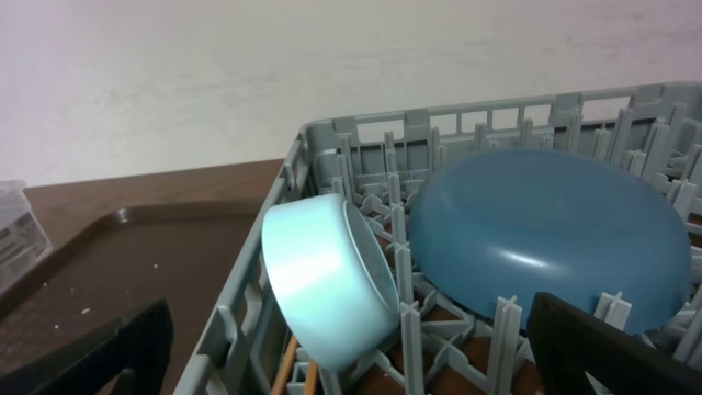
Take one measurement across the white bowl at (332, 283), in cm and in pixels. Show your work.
True size: about 10.1 cm
Edge pixels: (298, 201), (361, 354)
Apparent size = sqrt((361 - 298)^2 + (354 - 201)^2) = 165 px
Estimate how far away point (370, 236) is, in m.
0.250
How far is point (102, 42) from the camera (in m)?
0.549
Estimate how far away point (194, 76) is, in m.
0.571
